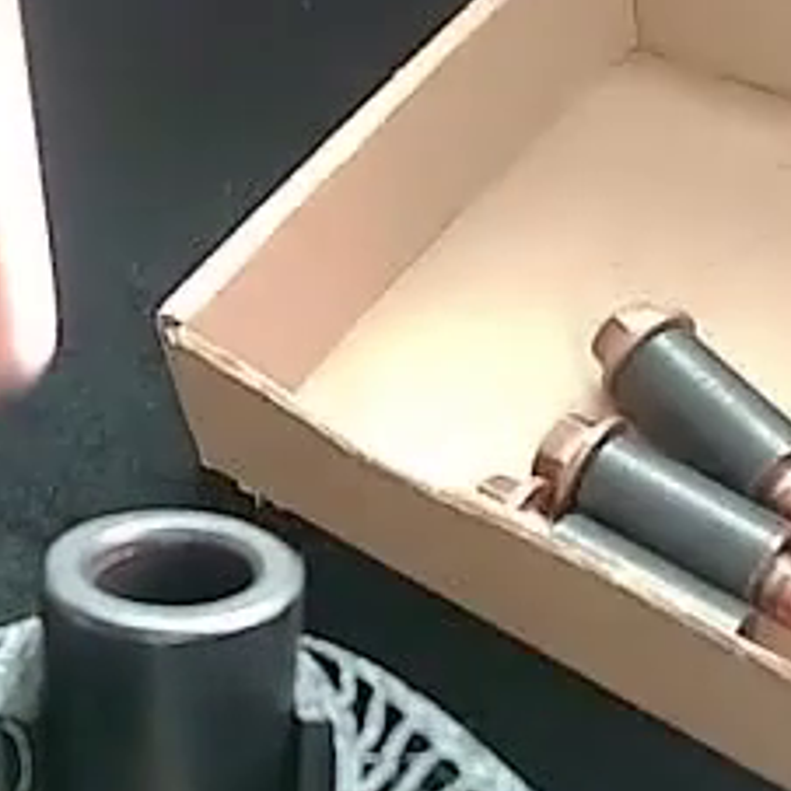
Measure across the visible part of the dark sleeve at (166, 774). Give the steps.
Real span ≈ 2.0 cm
Edge pixels: (35, 770), (294, 779)
Span in pixels = √((294 - 35)² + (779 - 770)²) = 259 px
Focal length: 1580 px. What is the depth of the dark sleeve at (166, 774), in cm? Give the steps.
Distance from the camera = focal length × real span / span in pixels = 1580 × 2.0 / 259 = 12.2 cm
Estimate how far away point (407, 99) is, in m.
0.315
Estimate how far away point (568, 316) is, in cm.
32.2
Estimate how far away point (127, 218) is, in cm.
36.8
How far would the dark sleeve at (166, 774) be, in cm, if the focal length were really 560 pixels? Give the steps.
Distance from the camera = focal length × real span / span in pixels = 560 × 2.0 / 259 = 4.3 cm
